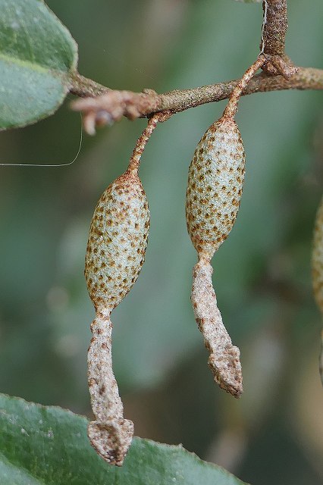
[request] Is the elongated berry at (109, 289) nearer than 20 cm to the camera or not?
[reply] Yes
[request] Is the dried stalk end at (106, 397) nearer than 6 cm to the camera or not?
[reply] No
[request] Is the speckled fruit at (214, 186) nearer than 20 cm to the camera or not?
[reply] Yes
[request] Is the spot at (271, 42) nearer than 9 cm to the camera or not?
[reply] No
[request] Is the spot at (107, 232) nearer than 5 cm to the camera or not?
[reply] No
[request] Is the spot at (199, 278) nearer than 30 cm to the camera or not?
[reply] Yes
